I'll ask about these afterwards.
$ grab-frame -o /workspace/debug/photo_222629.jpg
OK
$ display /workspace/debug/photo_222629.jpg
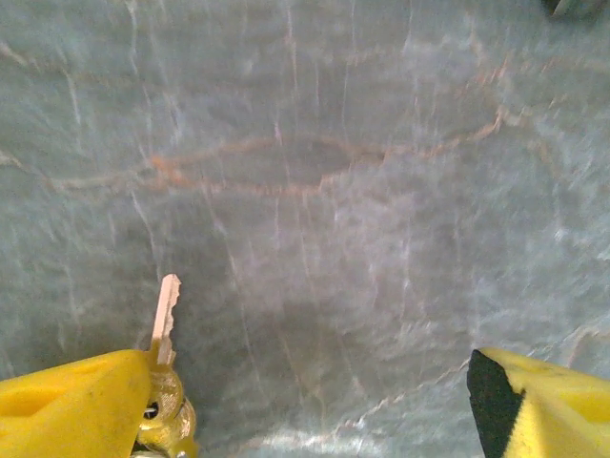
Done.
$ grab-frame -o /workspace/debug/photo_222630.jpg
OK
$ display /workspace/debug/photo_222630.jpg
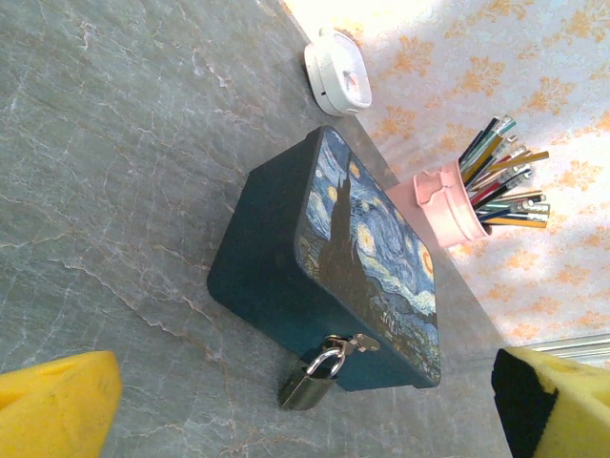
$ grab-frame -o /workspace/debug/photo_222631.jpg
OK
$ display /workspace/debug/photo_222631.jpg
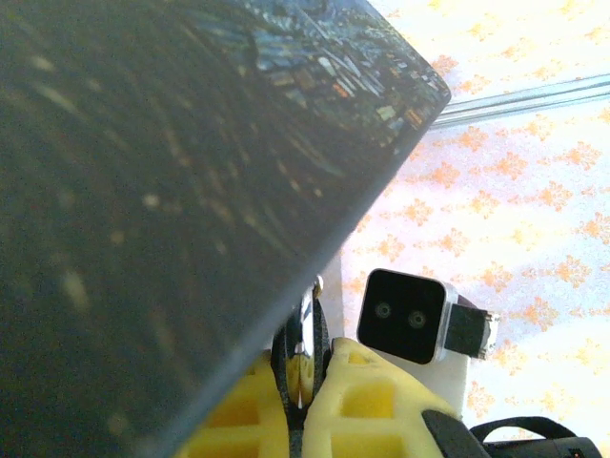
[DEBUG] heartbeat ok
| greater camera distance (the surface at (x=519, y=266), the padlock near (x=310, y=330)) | The surface at (x=519, y=266). |
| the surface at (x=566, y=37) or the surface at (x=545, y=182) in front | The surface at (x=566, y=37). |
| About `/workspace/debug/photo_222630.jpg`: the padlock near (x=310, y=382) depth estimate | 0.236 metres. |
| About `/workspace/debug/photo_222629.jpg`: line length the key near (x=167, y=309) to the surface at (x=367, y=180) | 0.073 metres. |
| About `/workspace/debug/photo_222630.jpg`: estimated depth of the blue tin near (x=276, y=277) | 0.199 metres. |
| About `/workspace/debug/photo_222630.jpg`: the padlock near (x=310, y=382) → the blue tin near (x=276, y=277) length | 0.082 metres. |
